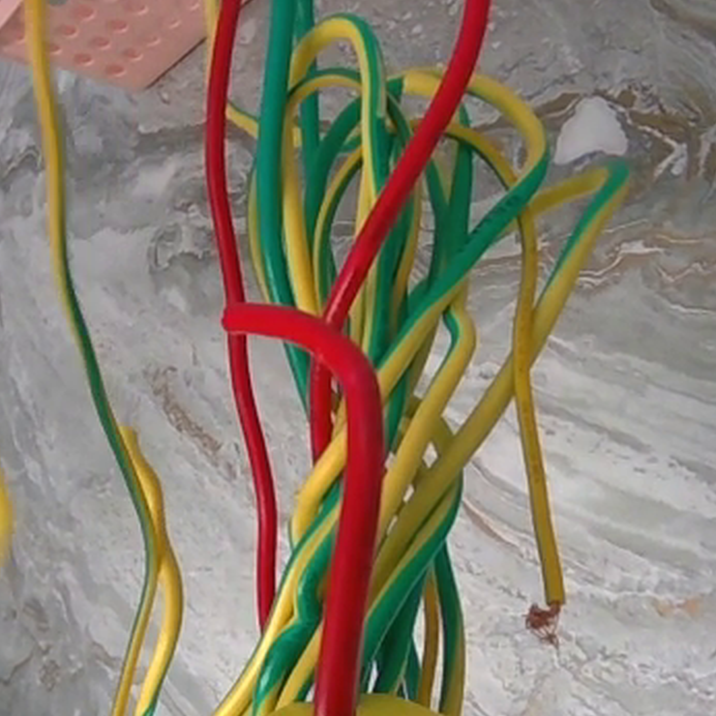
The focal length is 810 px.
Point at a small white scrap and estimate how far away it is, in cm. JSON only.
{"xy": [590, 133], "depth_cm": 21.9}
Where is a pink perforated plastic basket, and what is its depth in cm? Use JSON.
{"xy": [131, 21], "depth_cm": 33.1}
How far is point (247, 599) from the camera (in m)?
0.314
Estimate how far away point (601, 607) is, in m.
0.209
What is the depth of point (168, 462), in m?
0.358
